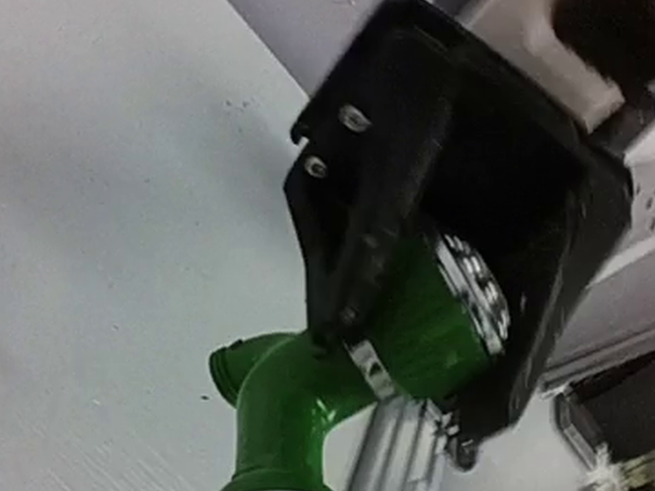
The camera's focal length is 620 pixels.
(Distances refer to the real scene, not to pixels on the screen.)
The distance from point (342,66) to point (325,265) is 6.6 cm.
The distance from point (50,103) to point (81,296) is 15.9 cm.
The distance from point (172,187) to point (378,81) is 35.7 cm.
Of point (50,103) and point (325,265), the one nearer the lens is point (325,265).
The distance from the camera to point (342,66) is 18.6 cm.
Between point (81,296) and point (172,187), the nearer to the camera turns out to be point (81,296).
The distance between the lens and point (378,81) is 17.1 cm.
